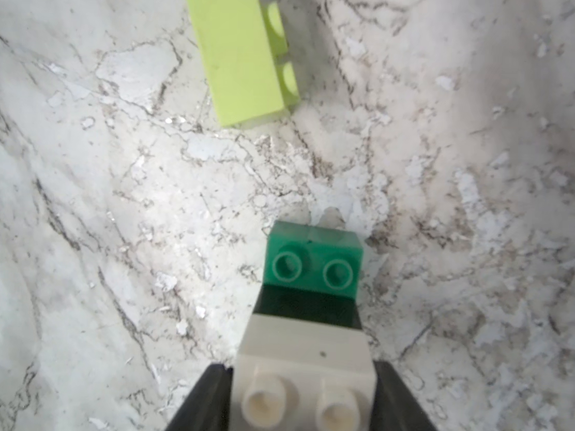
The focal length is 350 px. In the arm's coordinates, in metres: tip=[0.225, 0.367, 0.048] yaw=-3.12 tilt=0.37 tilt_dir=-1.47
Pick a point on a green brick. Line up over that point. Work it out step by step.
Green brick: at (312, 256)
Spot straight below the gripper: (291, 386)
Offset right in the picture ~ 0.006 m
Offset up in the picture ~ 0.029 m
Picture right, in the arm's axes = (cos(yaw), sin(yaw)) = (cos(-3.12), sin(-3.12)) = (-1.000, -0.022)
Picture up, in the arm's axes = (-sin(yaw), cos(yaw)) = (0.022, -1.000)
Move = offset right * picture right + offset up * picture up = 0.006 * (-1.000, -0.022) + 0.029 * (0.022, -1.000) = (-0.005, -0.029) m
Target = tip + move = (0.225, 0.367) + (-0.005, -0.029) = (0.220, 0.338) m
Distance to move = sqrt((-0.005)**2 + (-0.029)**2) = 0.029 m
Lined up before moving (within 0.02 m)? 0.029 >= 0.02, so no
